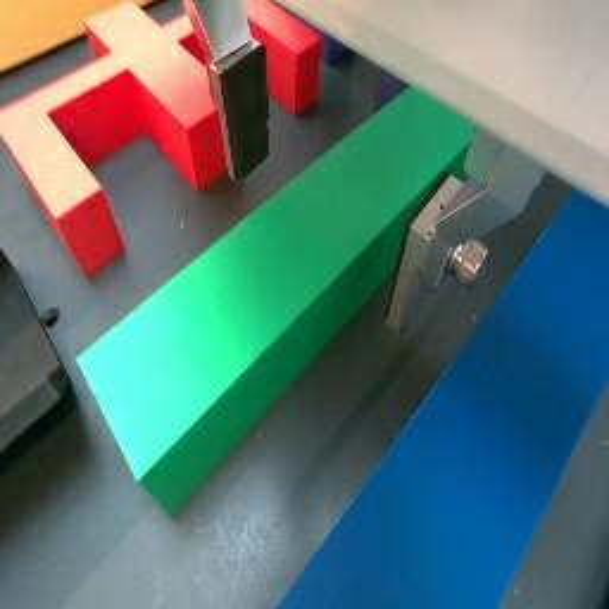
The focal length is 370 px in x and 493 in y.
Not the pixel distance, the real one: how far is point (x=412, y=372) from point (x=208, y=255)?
0.091 metres
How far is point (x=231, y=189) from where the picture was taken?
0.198 metres
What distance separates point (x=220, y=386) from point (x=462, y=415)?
0.073 metres
